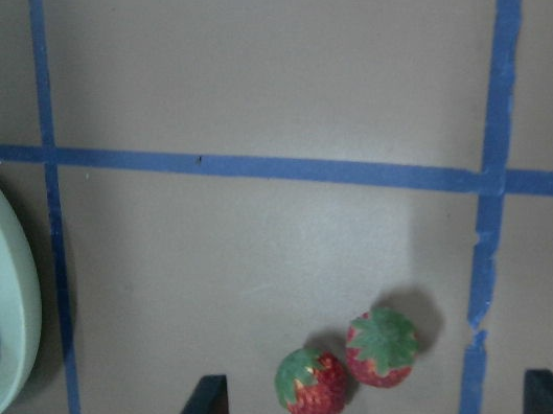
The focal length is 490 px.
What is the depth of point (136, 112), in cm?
24.6
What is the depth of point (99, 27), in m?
0.24
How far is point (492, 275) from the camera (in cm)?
20.0
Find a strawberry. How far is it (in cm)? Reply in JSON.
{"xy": [309, 380], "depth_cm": 21.1}
